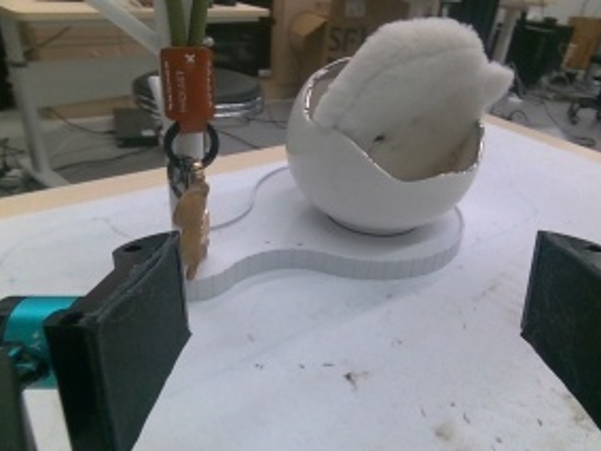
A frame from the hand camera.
Input: Explaining to a person looking back at the camera: is the orange tag @ (185, 62) on their right or left relative to the plush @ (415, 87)?
Output: right
Input: Which way should a wrist camera swing, right or left, to re-center its view from the orange tag @ (185, 62) to the plush?
Output: right
